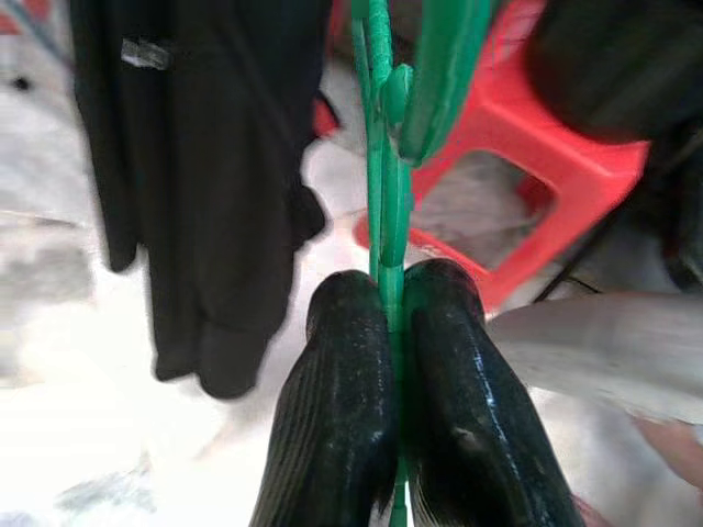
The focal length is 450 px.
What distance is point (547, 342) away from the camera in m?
0.42

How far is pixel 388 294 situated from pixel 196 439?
2.518 ft

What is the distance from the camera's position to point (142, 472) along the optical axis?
2.310ft

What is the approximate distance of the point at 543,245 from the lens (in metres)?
0.75

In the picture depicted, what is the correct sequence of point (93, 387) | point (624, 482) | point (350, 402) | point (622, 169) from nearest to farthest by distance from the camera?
point (350, 402) → point (622, 169) → point (93, 387) → point (624, 482)

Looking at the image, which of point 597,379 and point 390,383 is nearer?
point 390,383

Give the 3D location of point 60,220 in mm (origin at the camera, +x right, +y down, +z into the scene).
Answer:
(-558, -78, 827)

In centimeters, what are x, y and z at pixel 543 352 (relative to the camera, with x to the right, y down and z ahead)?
(17.5, 8.7, 42.7)

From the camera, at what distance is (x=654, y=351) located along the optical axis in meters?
0.34

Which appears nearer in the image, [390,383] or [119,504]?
[390,383]

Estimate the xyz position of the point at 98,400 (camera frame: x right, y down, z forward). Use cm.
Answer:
(-43.1, 22.8, 73.0)

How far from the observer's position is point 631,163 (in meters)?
0.61

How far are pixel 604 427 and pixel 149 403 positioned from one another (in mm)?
875

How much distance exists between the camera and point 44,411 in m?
0.71

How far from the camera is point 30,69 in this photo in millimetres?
921

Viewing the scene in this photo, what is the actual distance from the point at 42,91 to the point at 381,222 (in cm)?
110.2

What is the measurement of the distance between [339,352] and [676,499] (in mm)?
1140

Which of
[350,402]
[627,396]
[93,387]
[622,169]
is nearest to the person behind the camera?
[350,402]

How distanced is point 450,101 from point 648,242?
0.94 m

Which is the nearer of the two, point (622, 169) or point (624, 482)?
point (622, 169)

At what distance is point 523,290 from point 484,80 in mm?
515

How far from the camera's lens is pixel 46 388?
2.366 ft

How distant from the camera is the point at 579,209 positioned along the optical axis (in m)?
0.67
